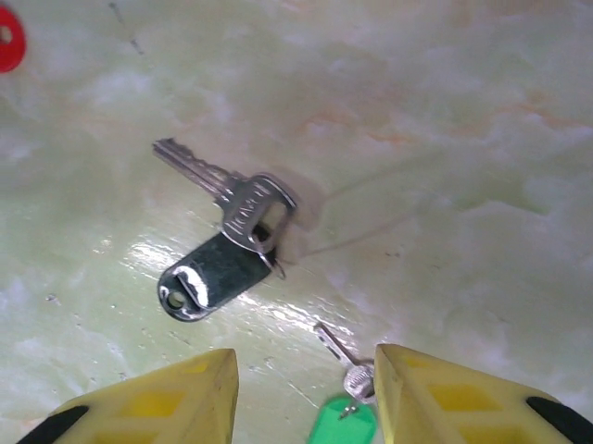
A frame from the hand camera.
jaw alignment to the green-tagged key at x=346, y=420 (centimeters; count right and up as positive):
1.6, -5.4
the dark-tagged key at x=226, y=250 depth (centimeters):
12.5
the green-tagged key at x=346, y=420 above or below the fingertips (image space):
below
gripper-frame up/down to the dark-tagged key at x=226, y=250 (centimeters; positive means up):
1.1
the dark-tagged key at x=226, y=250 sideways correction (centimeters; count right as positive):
-2.7
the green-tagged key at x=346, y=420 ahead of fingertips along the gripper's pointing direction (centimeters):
2.3
